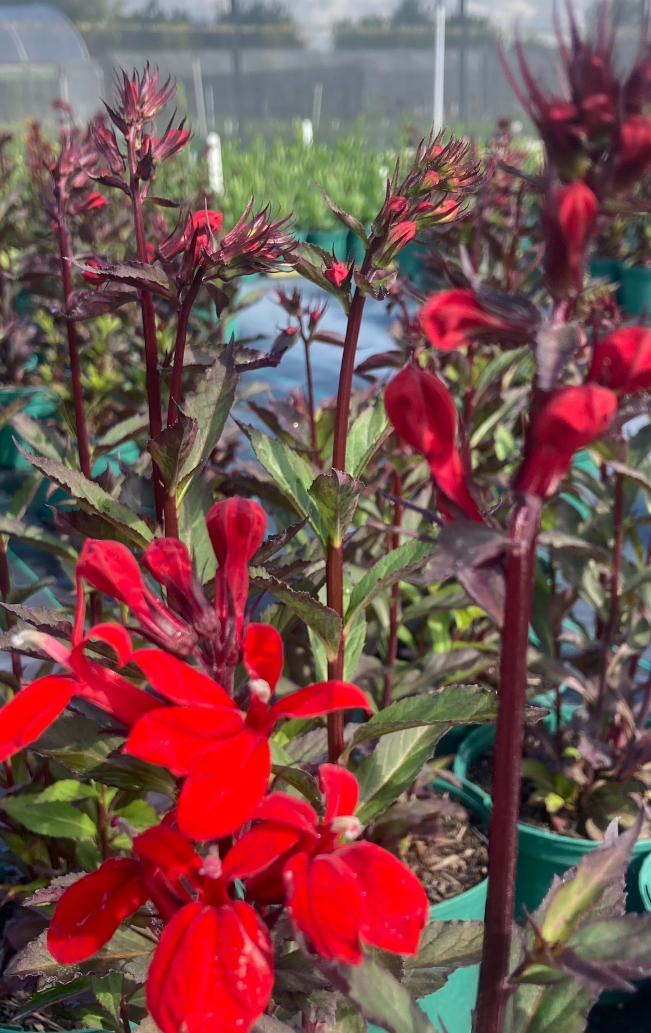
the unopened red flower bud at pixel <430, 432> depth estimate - 27.9 cm
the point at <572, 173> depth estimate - 26.6 cm
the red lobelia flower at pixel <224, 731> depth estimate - 28.8 cm
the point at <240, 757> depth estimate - 28.3 cm
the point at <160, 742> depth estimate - 28.0 cm
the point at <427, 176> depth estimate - 38.7 cm
